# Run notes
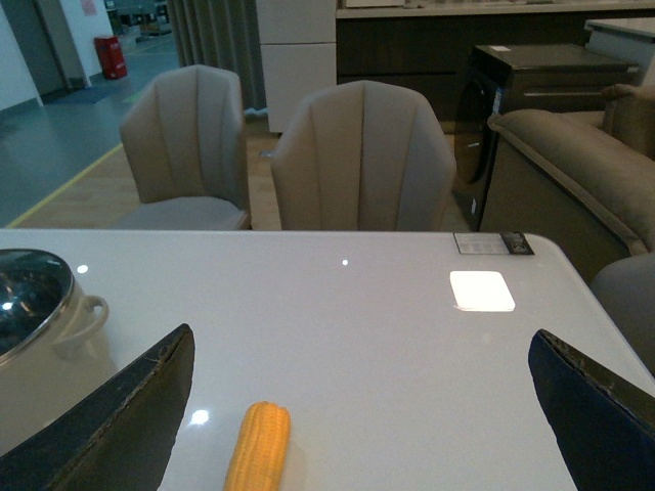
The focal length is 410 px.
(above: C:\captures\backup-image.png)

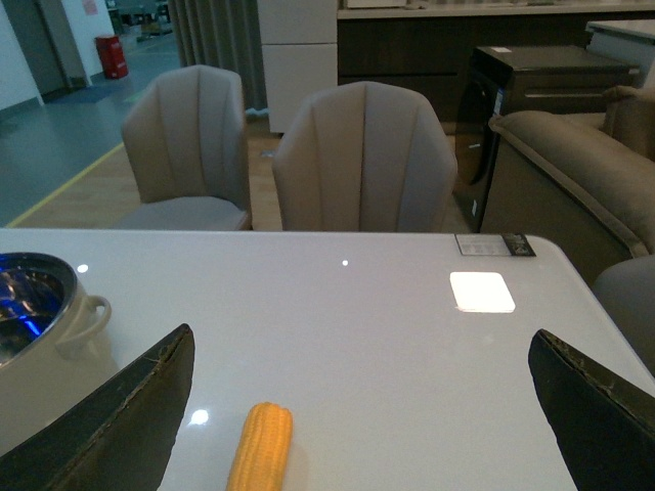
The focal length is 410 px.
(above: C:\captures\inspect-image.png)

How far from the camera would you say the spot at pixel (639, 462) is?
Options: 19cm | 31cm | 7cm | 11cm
7cm
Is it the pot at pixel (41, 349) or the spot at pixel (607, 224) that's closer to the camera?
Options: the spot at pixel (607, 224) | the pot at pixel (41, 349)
the pot at pixel (41, 349)
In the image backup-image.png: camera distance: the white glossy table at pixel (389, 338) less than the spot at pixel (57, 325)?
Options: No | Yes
No
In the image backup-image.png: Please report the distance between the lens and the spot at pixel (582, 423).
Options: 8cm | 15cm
8cm
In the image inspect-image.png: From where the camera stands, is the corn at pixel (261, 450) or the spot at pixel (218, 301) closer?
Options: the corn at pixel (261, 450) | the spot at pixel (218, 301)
the corn at pixel (261, 450)
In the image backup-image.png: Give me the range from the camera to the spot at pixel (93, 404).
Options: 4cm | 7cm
7cm
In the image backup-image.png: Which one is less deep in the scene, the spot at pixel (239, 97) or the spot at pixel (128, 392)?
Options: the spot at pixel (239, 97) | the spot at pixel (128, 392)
the spot at pixel (128, 392)
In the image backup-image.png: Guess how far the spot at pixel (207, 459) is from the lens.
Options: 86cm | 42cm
42cm
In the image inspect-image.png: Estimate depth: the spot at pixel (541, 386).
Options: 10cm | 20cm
10cm
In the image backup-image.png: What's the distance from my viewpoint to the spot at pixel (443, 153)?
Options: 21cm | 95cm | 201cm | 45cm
95cm
